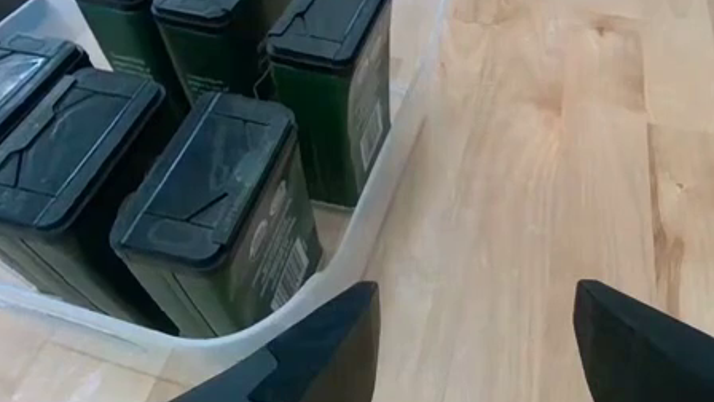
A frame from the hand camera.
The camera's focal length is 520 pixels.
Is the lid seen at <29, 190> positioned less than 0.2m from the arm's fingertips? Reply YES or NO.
YES.
